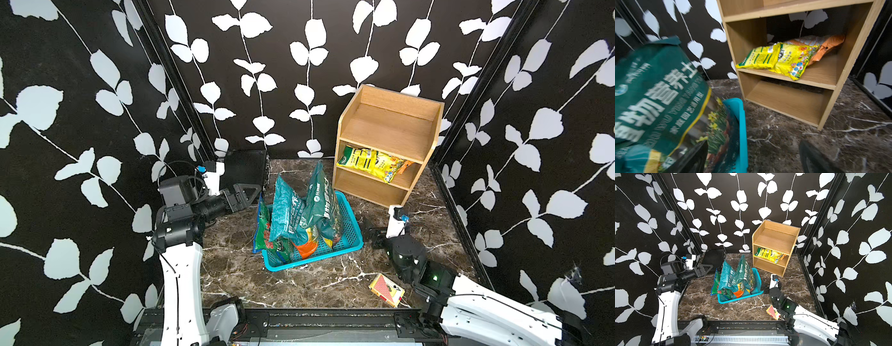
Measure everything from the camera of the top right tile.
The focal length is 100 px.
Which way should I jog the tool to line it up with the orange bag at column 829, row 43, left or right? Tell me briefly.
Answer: Should be right.
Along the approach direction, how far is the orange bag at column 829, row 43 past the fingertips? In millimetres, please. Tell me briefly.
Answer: Approximately 203 millimeters.
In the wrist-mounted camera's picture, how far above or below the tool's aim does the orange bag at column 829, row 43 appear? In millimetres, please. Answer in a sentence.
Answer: Jog 75 millimeters up.
